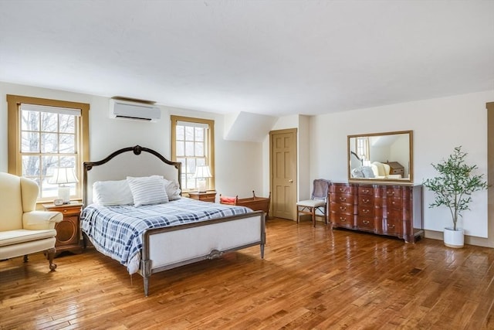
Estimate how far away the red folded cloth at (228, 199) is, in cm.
589.8
